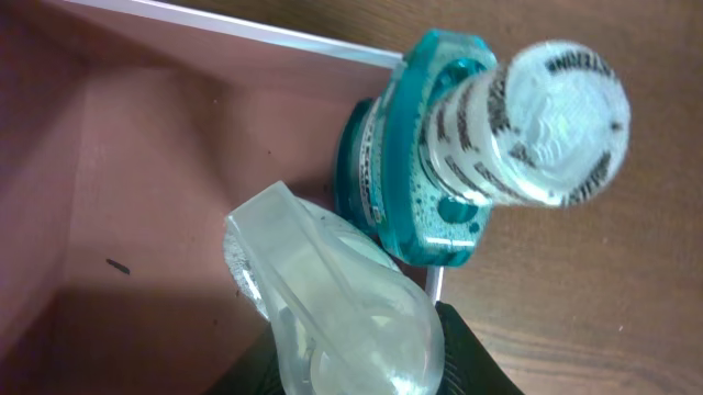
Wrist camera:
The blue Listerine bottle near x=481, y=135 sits six centimetres from the gripper's fingertips.
